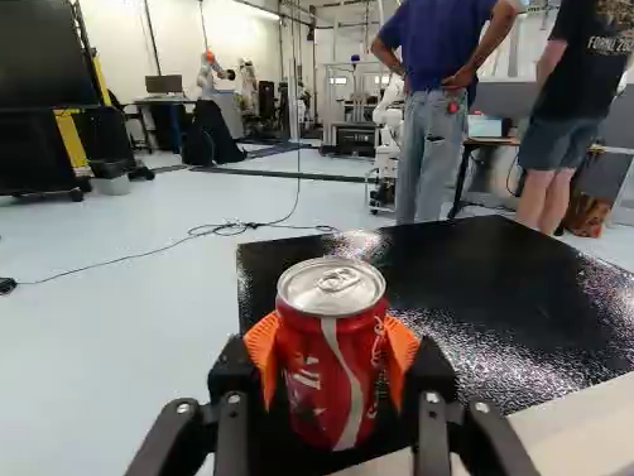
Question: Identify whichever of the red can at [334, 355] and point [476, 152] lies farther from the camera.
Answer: point [476, 152]

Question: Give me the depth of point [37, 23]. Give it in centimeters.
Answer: 275.2 cm

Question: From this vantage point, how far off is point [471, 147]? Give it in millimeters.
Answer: 2798 mm

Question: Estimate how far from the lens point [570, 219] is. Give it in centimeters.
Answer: 256.7 cm

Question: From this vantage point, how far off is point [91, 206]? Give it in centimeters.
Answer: 344.2 cm

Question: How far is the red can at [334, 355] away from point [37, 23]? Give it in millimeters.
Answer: 3938 mm

